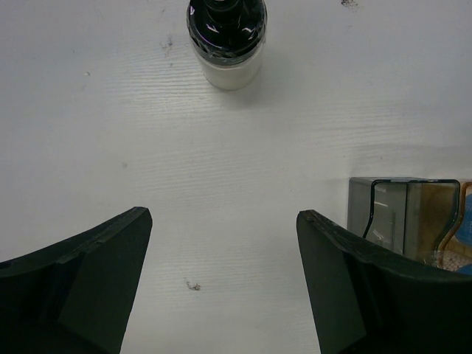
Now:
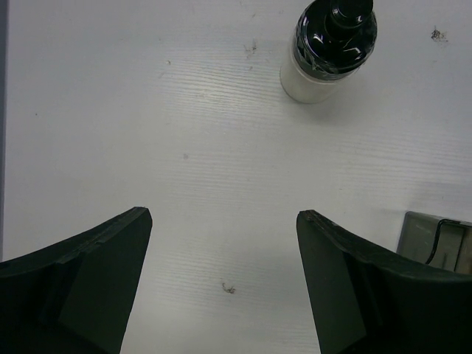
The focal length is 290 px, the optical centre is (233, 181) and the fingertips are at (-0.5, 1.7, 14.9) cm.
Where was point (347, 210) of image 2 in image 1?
[293, 188]
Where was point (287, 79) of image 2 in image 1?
[204, 70]
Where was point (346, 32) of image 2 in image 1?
[225, 14]
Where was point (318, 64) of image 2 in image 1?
[214, 51]
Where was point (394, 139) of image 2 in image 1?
[325, 110]
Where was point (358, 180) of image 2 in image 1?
[297, 156]
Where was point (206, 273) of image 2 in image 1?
[169, 275]
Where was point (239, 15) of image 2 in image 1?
[148, 13]
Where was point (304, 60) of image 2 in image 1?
[201, 49]
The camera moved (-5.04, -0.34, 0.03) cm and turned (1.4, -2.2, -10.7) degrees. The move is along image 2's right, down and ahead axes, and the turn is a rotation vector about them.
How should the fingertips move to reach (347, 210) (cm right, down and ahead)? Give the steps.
Same point in image 1: (293, 188)
Lens distortion: small
Without the rotation = (293, 188) rotated by (-1.4, 2.2, 10.7) degrees = (302, 207)
Disparity in x = 302 − 347 = -45 px
Pixels from centre = 302 − 233 = 69 px
Depth = (focal length × move right − pixels from centre × move ahead) ÷ disparity = (290 × (-5.04) − 69 × 0.03) ÷ (-45) = (-1461.6 − 2.07) ÷ (-45) = -1463.67 ÷ (-45) = 32.5 cm
Right of the camera ≈ 12.9 cm
Down from the camera ≈ 3.3 cm
From the fingertips = (right, down, depth) − fingertips = (12.9, 3.3, 32.5) − (-0.5, 1.7, 14.9) = (13.4, 1.6, 17.6) cm
Is that point where the fingertips would close? no
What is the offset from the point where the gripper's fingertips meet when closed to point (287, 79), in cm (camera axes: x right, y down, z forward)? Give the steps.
Same point in image 1: (204, 70)
Lens distortion: small
Without the rotation = (204, 70) rotated by (-1.4, 2.2, 10.7) degrees = (236, 76)
Disparity in x = 236 − 287 = -51 px
Pixels from centre = 236 − 233 = 3 px
Depth = (focal length × move right − pixels from centre × move ahead) ÷ disparity = (290 × (-5.04) − 3 × 0.03) ÷ (-51) = (-1461.6 − 0.09) ÷ (-51) = -1461.69 ÷ (-51) = 28.7 cm
Right of the camera ≈ 5.4 cm
Down from the camera ≈ -10.2 cm
From the fingertips = (right, down, depth) − fingertips = (5.4, -10.2, 28.7) − (-0.5, 1.7, 14.9) = (5.9, -11.9, 13.8) cm
Is that point where the fingertips would close? no
